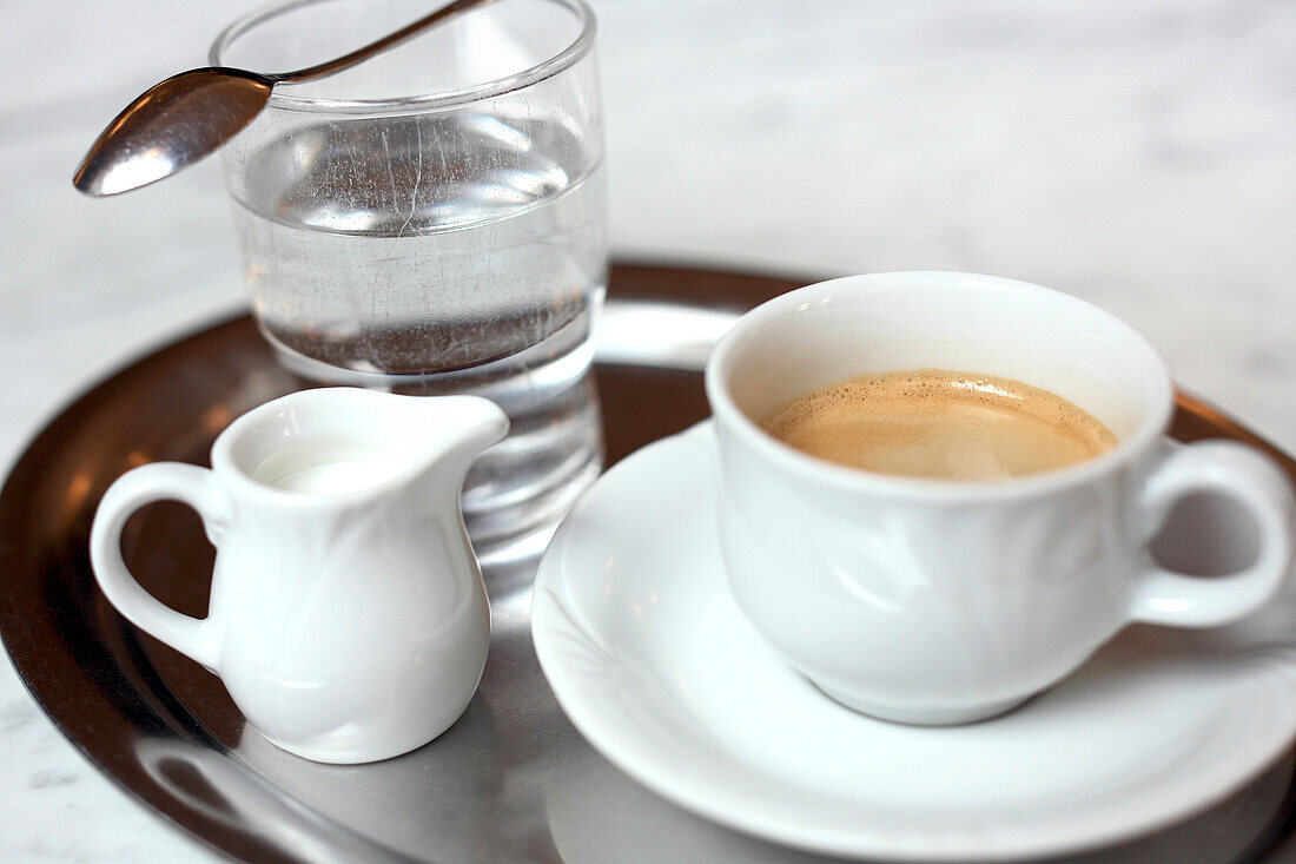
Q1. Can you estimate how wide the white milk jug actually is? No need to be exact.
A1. 7 centimeters

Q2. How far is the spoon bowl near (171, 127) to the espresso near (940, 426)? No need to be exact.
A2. 15 centimeters

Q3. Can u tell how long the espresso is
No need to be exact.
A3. 6 centimeters

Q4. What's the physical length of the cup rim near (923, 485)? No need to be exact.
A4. 8 centimeters

